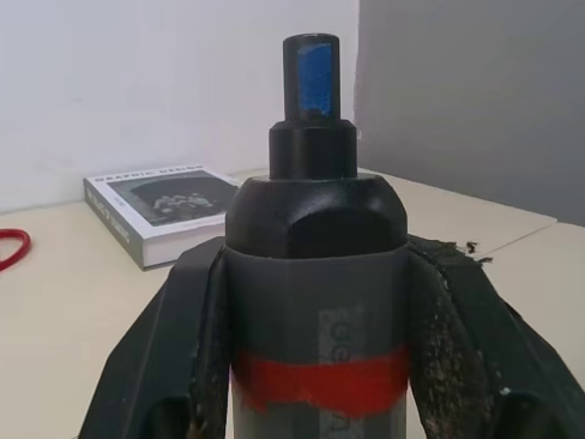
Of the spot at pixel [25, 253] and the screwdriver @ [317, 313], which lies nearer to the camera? The screwdriver @ [317, 313].
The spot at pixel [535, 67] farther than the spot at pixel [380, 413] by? About 519 millimeters.
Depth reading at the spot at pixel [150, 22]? About 562 millimeters.
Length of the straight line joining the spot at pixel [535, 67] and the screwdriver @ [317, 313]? About 639 millimeters.
